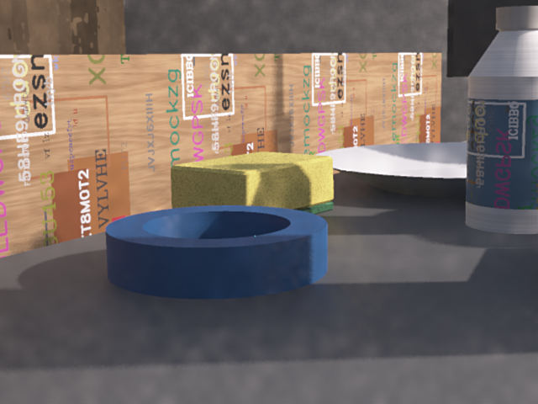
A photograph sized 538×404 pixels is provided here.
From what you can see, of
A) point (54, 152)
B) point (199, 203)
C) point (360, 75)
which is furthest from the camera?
point (360, 75)

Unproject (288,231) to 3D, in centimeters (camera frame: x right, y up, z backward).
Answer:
(1.0, -1.5, -42.0)

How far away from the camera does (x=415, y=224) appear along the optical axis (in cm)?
56.1

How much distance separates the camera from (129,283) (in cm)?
40.7

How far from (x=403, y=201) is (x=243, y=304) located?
0.960 ft

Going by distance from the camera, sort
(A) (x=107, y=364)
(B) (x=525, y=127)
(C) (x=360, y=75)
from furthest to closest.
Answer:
(C) (x=360, y=75) > (B) (x=525, y=127) > (A) (x=107, y=364)

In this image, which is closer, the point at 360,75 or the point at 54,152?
the point at 54,152

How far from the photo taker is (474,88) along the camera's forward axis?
1.749ft

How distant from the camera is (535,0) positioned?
3.950 feet

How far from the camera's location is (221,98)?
4.099 ft

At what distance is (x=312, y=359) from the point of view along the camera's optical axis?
31.1 centimetres

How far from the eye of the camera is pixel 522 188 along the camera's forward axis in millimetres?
520

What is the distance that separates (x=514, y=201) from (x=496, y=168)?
0.023 m

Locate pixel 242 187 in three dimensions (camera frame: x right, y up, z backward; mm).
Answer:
(-16, 9, -537)

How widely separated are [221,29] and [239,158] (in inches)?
142.59

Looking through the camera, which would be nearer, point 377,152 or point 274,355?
point 274,355

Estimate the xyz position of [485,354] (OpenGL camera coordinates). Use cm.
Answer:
(7.9, -5.5, -31.4)

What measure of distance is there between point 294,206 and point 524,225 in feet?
0.488

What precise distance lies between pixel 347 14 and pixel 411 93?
209.3cm

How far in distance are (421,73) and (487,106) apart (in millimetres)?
1375

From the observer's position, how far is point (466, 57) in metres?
1.258

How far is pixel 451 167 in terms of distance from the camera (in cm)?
80.9
